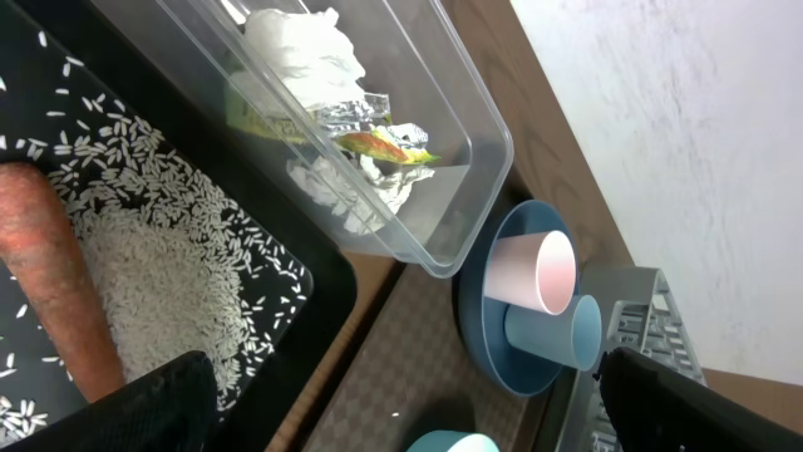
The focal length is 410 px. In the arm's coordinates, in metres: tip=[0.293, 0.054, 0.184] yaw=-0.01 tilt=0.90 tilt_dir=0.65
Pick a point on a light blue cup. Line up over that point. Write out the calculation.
Light blue cup: at (561, 338)
Spot straight below the gripper: (166, 295)
Error right in the picture ≈ 0.325 m
Error up in the picture ≈ -0.060 m
Picture right, in the arm's axes = (cos(yaw), sin(yaw)) = (cos(-0.01), sin(-0.01)) = (1.000, -0.010)
Picture up, in the arm's axes = (-sin(yaw), cos(yaw)) = (0.010, 1.000)
Move = error right * picture right + error up * picture up = 0.325 * (1.000, -0.010) + (-0.060) * (0.010, 1.000) = (0.324, -0.063) m
Target = tip + move = (0.293, 0.054) + (0.324, -0.063) = (0.617, -0.009) m
Length of the move = sqrt(0.324^2 + (-0.063)^2) = 0.330 m
Already lined up (within 0.02 m)? 0.330 >= 0.02, so no
